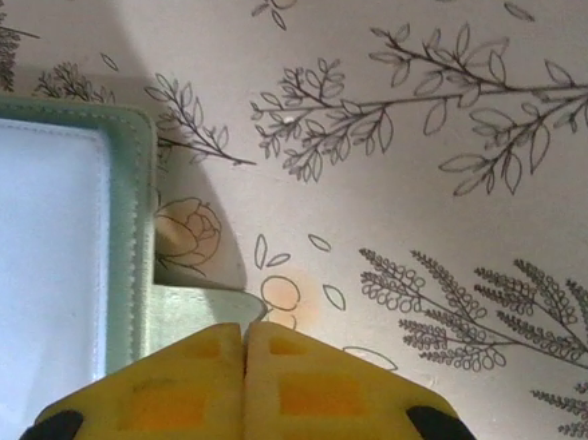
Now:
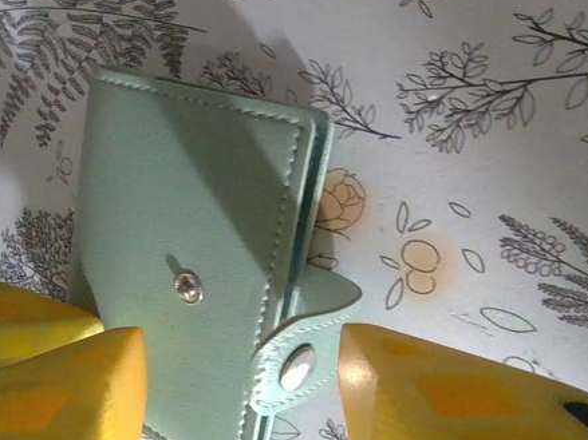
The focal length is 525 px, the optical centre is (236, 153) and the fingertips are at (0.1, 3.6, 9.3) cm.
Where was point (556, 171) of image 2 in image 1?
[415, 201]
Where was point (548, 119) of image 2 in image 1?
[406, 145]
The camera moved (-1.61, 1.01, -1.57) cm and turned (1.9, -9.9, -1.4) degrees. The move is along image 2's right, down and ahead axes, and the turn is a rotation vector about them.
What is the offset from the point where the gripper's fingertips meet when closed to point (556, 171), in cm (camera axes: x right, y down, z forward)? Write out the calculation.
Match in image 1: (415, 201)
Lens distortion: small
With the camera's turn undone = (415, 201) rotated by (-1.9, 9.9, 1.4) degrees = (523, 229)
Disparity in y = 229 - 171 = 58 px
Pixels from centre = 229 - 153 = 76 px
Depth = (focal length × move down - pixels from centre × move ahead) / disparity = (525 × 1.01 - 76 × (-1.57)) / 58 = (530.25 - (-119.32)) / 58 = 649.57 / 58 = 11.2 cm
Right of the camera = (x - centre x) × depth / focal length = (556 - 236) × 11.2 / 525 = 6.8 cm
Down from the camera = (y - centre y) × depth / focal length = (171 - 153) × 11.2 / 525 = 0.4 cm
Offset = (right, down, depth) - fingertips = (6.8, 0.4, 11.2) - (0.1, 3.6, 9.3) = (6.7, -3.2, 1.9) cm
Between the fingers? no
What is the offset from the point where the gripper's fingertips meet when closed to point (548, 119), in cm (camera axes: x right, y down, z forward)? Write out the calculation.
Match in image 1: (406, 145)
Lens distortion: small
With the camera's turn undone = (406, 145) rotated by (-1.9, 9.9, 1.4) degrees = (513, 168)
Disparity in y = 168 - 119 = 49 px
Pixels from centre = 168 - 153 = 15 px
Depth = (focal length × move down - pixels from centre × move ahead) / disparity = (525 × 1.01 - 15 × (-1.57)) / 49 = (530.25 - (-23.55)) / 49 = 553.8 / 49 = 11.3 cm
Right of the camera = (x - centre x) × depth / focal length = (548 - 236) × 11.3 / 525 = 6.7 cm
Down from the camera = (y - centre y) × depth / focal length = (119 - 153) × 11.3 / 525 = -0.7 cm
Offset = (right, down, depth) - fingertips = (6.7, -0.7, 11.3) - (0.1, 3.6, 9.3) = (6.6, -4.3, 2.0) cm
Between the fingers? no
